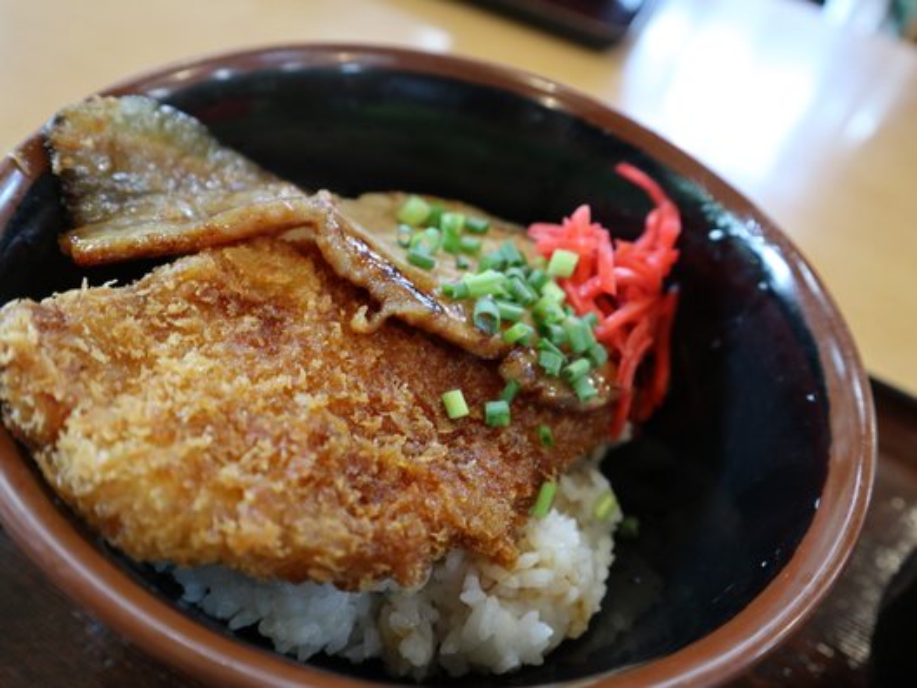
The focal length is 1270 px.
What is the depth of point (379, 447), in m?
0.21
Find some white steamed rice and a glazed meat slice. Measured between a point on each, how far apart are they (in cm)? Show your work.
White steamed rice: pixel (443, 603), depth ~ 23.2 cm
Glazed meat slice: pixel (228, 200), depth ~ 24.0 cm
Difference in the image plane ~ 8.5 cm
Depth difference = 24.0 - 23.2 = 0.8 cm
Straight-line distance = sqrt(difference in the image plane**2 + depth difference**2) = sqrt(8.5**2 + 0.8**2) = 8.5 cm
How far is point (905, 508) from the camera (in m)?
0.28
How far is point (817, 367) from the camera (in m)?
0.24
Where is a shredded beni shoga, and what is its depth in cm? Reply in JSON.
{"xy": [622, 292], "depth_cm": 26.5}
